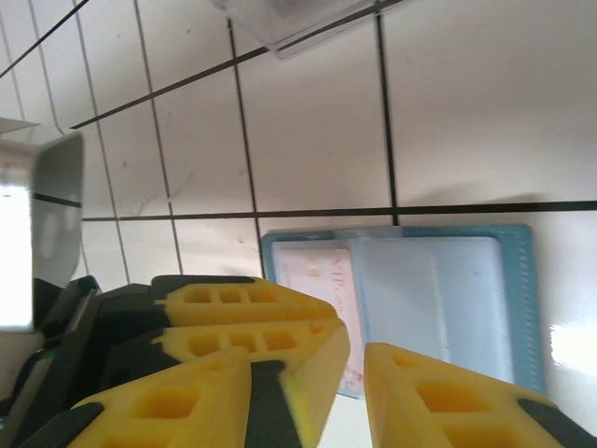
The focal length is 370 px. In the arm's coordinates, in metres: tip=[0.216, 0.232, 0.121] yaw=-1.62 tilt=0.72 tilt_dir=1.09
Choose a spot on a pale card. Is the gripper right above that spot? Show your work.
Pale card: at (327, 280)
Going straight down, the gripper lands at: (447, 263)
Gap right in the image ~ -0.065 m
Gap up in the image ~ -0.019 m
Image right, in the arm's axes = (cos(yaw), sin(yaw)) = (cos(-1.62), sin(-1.62)) = (-0.049, -0.999)
Image up, in the arm's axes = (-sin(yaw), cos(yaw)) = (0.999, -0.049)
Move = gap right * image right + gap up * image up = -0.065 * (-0.049, -0.999) + (-0.019) * (0.999, -0.049) = (-0.016, 0.066) m
Goal = tip + move = (0.216, 0.232) + (-0.016, 0.066) = (0.200, 0.298) m
Length of the move = sqrt((-0.016)**2 + 0.066**2) = 0.068 m
Lined up (within 0.02 m)? 0.068 >= 0.02, so no
